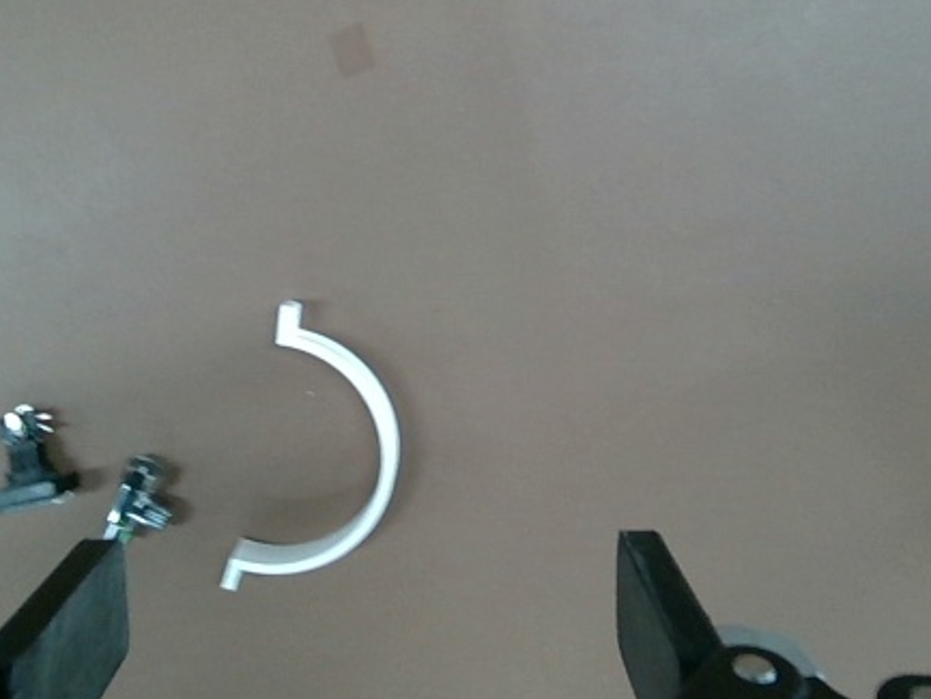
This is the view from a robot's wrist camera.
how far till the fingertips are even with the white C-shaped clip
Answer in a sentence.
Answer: Counting only the direction the gripper points, the white C-shaped clip is ahead of the jaw tips by 36.7 cm.
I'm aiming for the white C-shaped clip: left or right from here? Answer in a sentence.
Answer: To bring the tool in line with the white C-shaped clip, nudge it left.
